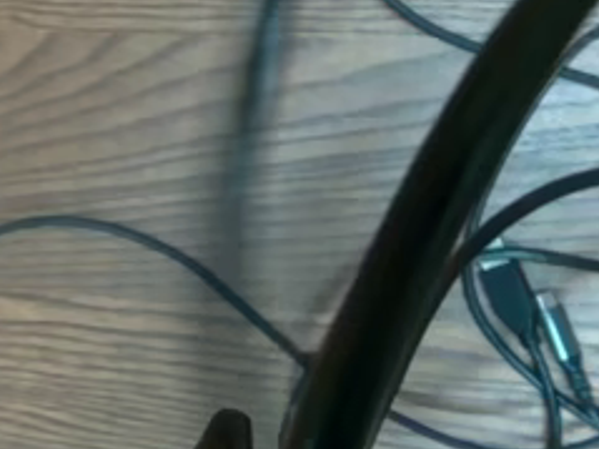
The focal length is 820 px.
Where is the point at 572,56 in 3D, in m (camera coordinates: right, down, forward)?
(0.114, -0.070, 0.338)

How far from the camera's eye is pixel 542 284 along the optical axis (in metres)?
0.345

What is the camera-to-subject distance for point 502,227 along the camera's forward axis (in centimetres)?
34.7

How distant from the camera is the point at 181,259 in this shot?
14.32 inches

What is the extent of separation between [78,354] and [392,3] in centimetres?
21.0

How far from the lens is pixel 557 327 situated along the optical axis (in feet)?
1.128

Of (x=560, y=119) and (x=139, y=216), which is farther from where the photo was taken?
(x=139, y=216)

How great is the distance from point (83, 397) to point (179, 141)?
0.406 ft

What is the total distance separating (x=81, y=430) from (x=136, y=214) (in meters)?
0.101

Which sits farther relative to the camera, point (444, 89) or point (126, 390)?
point (126, 390)

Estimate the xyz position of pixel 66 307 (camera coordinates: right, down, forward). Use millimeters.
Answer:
(-106, 37, 372)

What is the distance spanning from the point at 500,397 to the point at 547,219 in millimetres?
77

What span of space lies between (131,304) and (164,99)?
94 mm

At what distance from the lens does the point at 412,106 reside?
0.349 m

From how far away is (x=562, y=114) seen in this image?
0.342 m

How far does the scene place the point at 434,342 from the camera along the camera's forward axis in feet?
1.154

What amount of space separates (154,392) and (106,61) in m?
0.151

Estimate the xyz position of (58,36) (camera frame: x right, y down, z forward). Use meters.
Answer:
(-0.111, -0.087, 0.369)

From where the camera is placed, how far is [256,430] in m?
0.362

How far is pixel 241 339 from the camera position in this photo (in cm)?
36.2
